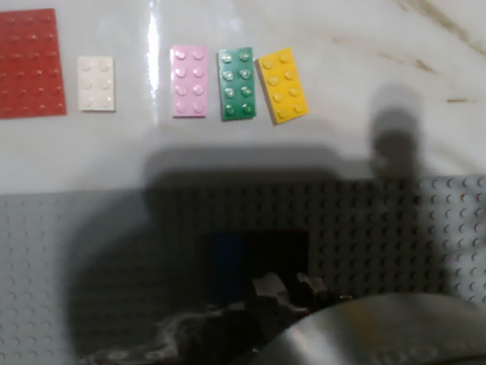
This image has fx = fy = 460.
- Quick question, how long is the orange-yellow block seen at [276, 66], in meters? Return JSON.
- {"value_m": 0.032}
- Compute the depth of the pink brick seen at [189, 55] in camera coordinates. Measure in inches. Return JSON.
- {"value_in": 8.4}
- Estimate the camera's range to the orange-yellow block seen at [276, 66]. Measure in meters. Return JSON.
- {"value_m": 0.215}
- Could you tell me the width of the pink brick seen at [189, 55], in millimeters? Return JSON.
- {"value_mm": 16}
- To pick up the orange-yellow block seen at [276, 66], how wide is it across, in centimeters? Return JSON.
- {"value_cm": 1.7}
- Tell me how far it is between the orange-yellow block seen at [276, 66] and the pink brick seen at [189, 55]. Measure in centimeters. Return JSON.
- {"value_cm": 4.1}
